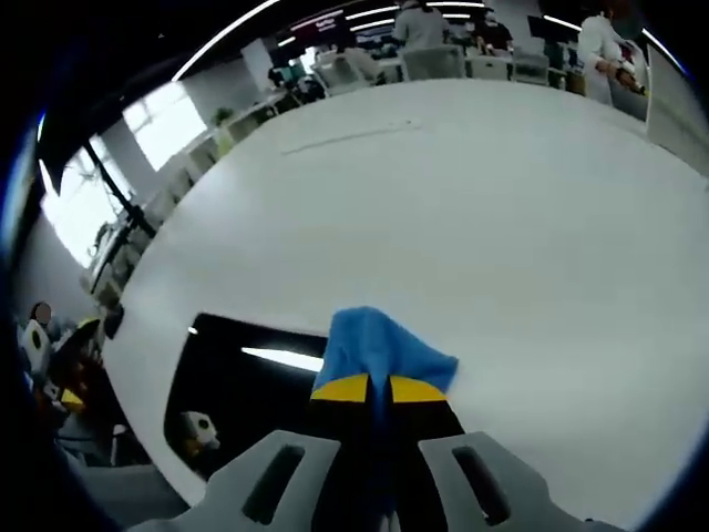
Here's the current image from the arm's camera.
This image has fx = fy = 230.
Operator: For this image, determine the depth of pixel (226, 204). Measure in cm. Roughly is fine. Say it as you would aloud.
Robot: thirty-seven centimetres
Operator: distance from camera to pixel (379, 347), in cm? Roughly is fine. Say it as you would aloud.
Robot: eleven centimetres
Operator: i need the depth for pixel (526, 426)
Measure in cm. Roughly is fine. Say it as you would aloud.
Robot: nine centimetres
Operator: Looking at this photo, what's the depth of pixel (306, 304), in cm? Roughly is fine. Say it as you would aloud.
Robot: eighteen centimetres
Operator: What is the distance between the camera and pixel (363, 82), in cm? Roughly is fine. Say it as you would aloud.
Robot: one hundred fifty-two centimetres
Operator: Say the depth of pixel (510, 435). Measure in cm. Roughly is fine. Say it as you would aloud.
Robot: nine centimetres
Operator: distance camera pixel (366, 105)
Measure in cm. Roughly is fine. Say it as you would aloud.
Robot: fifty-four centimetres
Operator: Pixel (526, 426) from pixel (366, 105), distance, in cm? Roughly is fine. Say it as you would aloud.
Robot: seventy-two centimetres
